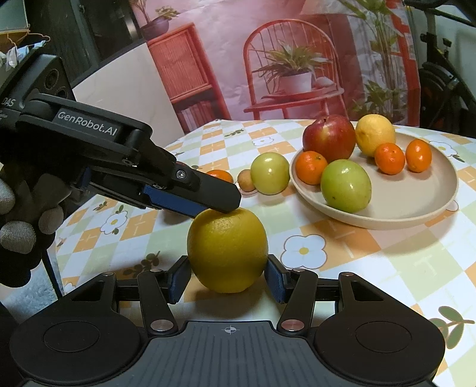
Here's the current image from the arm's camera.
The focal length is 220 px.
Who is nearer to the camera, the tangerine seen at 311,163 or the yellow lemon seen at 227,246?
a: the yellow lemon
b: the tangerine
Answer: a
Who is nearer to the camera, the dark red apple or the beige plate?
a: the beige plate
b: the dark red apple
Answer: a
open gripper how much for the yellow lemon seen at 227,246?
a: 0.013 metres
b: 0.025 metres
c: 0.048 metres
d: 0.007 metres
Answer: c
